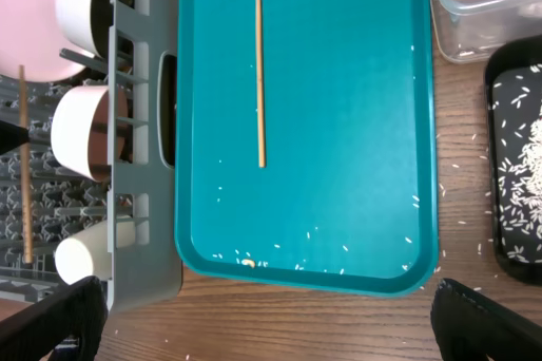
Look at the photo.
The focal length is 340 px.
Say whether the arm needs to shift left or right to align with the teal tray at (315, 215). Right.
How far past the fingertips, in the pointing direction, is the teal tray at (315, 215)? Around 0.243m.
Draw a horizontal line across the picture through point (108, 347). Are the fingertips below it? No.
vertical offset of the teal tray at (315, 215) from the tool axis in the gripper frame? Down 0.126m.
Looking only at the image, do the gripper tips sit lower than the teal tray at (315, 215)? Yes.
